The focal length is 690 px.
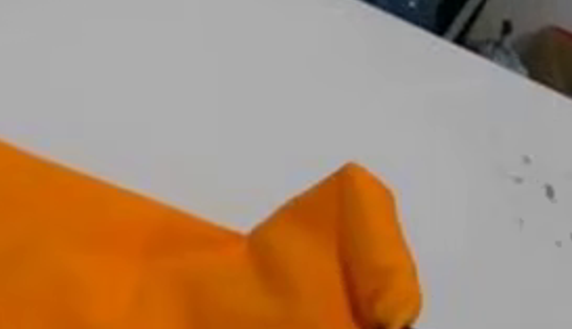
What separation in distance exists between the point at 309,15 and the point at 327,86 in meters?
0.077

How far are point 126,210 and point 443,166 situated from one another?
0.750 feet

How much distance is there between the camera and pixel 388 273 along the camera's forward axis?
0.842 ft

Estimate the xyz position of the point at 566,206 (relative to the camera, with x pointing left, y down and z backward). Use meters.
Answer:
(-0.207, 0.031, -0.489)

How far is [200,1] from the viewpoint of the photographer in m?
0.459

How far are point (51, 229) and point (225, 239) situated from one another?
0.071 metres

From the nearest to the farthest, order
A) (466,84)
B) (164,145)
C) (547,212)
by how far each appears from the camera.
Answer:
(164,145) < (547,212) < (466,84)

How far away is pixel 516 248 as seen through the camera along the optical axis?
0.428 metres

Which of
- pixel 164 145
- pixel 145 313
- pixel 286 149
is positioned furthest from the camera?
pixel 286 149

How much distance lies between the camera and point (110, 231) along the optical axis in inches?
11.78

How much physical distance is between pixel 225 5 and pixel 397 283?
0.897 feet

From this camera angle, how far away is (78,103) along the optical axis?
0.352 meters

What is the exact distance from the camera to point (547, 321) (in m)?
0.394

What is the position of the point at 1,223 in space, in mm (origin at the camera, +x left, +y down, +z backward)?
(112, 23, -284)

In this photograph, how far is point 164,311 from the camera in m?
0.289

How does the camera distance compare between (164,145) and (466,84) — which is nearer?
(164,145)

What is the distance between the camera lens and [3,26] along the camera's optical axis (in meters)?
0.367

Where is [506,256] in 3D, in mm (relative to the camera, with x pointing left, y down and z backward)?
(-138, 58, -417)

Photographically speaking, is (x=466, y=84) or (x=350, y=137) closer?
(x=350, y=137)

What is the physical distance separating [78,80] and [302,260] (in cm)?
16.1

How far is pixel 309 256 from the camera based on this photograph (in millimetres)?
281

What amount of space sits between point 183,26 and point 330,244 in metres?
0.210

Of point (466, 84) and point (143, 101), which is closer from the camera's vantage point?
point (143, 101)
